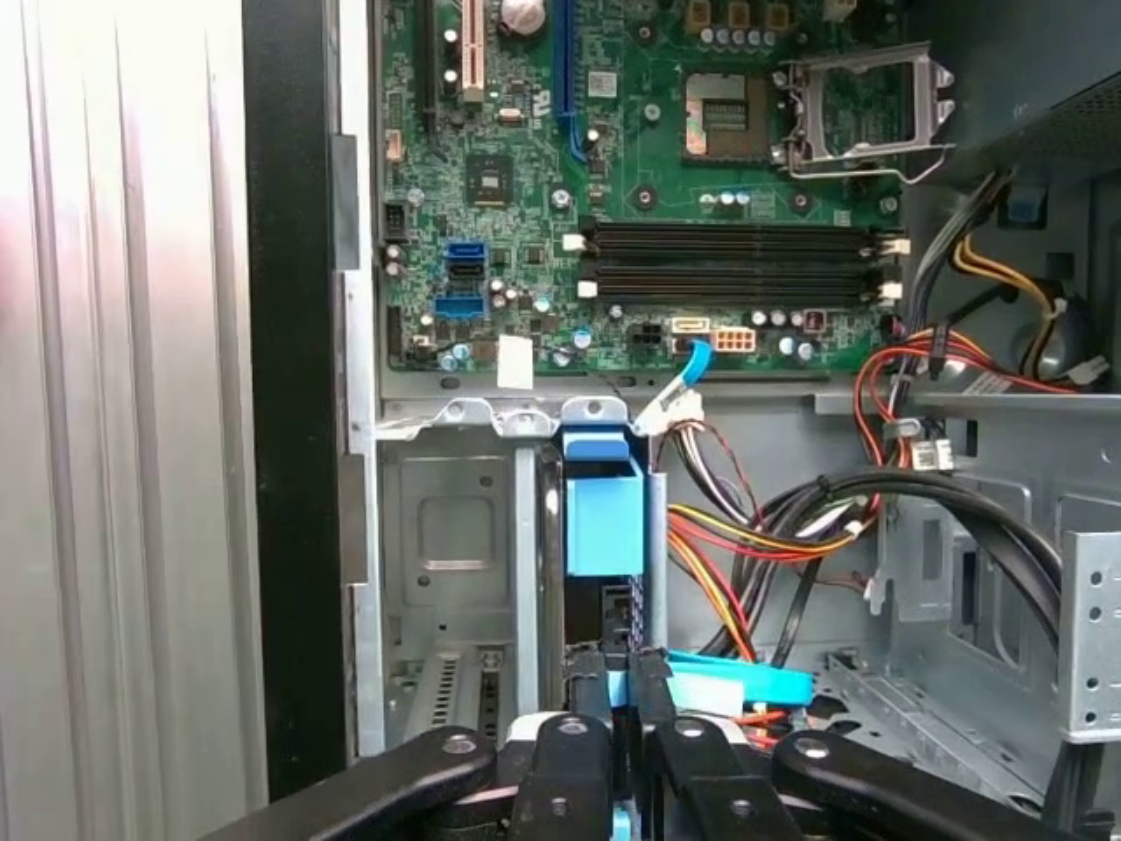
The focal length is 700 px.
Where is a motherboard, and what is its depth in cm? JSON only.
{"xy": [598, 202], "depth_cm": 32.4}
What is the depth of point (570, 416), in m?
0.185
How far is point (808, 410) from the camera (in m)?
0.353
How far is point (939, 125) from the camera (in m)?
0.312
